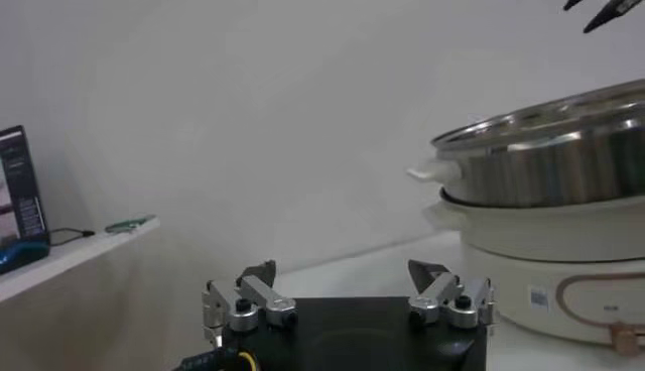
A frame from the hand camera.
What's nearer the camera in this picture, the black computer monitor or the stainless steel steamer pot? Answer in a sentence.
The stainless steel steamer pot is the nearer one.
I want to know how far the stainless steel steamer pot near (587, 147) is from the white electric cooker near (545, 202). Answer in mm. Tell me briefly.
Approximately 56 mm.
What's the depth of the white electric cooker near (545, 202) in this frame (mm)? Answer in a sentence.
The white electric cooker near (545, 202) sits about 302 mm away.
